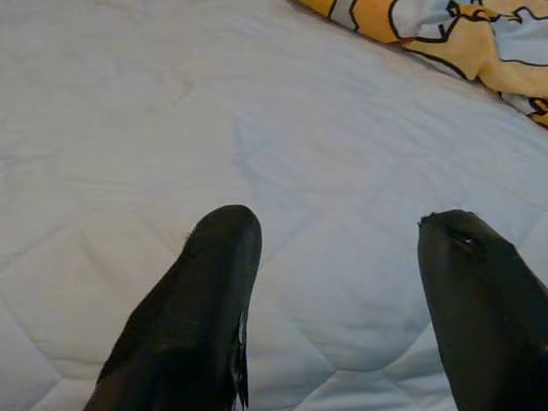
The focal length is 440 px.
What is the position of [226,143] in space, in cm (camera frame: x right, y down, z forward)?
(-4.7, -6.2, 43.2)

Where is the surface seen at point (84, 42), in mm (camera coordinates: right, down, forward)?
(-260, -225, 605)

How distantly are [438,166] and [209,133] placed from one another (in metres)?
0.228

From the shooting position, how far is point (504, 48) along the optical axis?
0.472 meters

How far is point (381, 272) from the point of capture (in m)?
0.333

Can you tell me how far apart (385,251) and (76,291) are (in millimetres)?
236

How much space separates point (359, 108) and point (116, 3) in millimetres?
474

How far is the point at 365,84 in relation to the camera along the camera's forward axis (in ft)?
1.634

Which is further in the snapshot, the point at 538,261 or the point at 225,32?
the point at 225,32

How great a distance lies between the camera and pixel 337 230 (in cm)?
35.4

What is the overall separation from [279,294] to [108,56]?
1.378ft

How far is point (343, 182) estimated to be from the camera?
0.388 metres

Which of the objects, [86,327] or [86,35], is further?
[86,35]

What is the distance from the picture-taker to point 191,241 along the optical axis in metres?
0.086

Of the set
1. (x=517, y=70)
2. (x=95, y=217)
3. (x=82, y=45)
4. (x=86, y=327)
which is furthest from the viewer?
(x=82, y=45)

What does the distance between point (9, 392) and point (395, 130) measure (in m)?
0.384

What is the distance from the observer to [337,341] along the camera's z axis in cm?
31.6

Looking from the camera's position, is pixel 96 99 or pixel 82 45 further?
pixel 82 45

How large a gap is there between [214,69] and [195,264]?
1.634ft

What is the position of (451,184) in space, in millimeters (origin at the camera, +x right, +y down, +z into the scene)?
(160, -19, 380)

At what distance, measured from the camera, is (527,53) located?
470 mm

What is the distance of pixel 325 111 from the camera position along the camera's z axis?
464mm

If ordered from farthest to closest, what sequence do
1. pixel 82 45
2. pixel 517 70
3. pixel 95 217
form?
1. pixel 82 45
2. pixel 517 70
3. pixel 95 217
